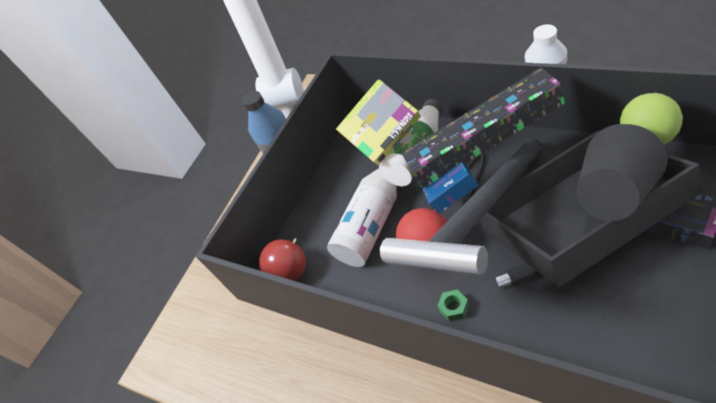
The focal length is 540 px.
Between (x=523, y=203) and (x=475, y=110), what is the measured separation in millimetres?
141

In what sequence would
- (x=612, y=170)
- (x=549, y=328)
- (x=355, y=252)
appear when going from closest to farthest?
1. (x=612, y=170)
2. (x=549, y=328)
3. (x=355, y=252)

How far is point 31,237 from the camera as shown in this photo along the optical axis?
2.41 metres

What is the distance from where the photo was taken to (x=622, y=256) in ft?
2.12

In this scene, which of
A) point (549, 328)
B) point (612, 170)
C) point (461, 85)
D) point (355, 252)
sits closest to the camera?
point (612, 170)

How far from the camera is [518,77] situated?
745mm

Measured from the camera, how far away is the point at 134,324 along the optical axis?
75.90 inches

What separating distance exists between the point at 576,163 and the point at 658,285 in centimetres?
19.2

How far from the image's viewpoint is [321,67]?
857 mm

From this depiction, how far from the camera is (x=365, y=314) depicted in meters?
0.59

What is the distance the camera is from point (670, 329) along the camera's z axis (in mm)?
580

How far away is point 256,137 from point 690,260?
591 mm

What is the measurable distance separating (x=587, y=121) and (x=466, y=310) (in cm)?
32.7

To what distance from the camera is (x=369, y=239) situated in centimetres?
72.5

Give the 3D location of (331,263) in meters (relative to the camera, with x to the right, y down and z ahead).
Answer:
(-0.038, 0.088, 0.765)

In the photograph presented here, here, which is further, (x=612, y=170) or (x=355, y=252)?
(x=355, y=252)

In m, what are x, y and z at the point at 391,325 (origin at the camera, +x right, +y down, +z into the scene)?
(0.036, 0.135, 0.581)

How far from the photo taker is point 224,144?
2.40 meters

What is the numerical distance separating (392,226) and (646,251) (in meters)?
0.32

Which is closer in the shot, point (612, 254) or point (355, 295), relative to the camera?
point (612, 254)

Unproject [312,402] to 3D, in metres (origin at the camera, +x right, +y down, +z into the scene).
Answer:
(-0.056, 0.245, 0.652)

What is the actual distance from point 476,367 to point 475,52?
6.320 ft
